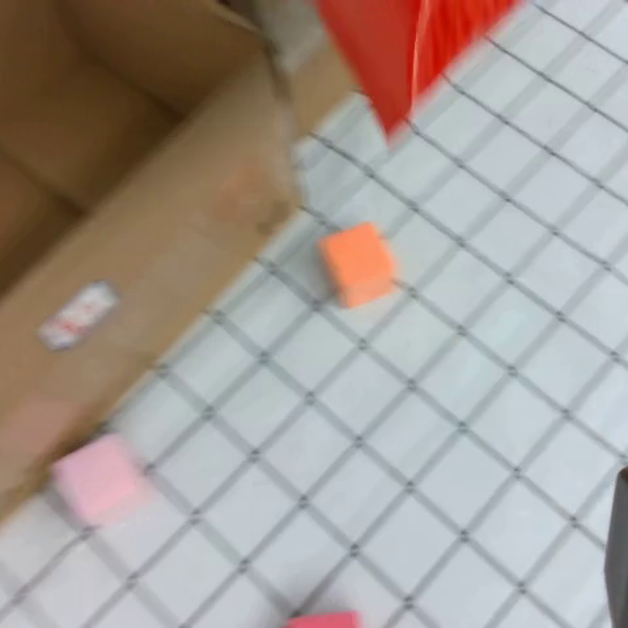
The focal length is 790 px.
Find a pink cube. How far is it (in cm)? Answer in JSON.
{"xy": [100, 480], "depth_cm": 43.4}
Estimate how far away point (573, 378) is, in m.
0.48
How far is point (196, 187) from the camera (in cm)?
40.6
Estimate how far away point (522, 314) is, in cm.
49.6
